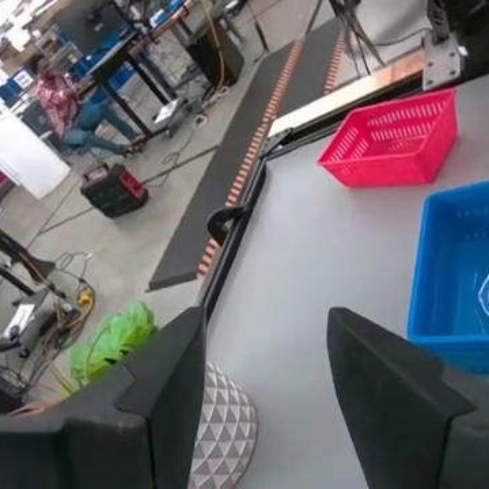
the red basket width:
16 centimetres
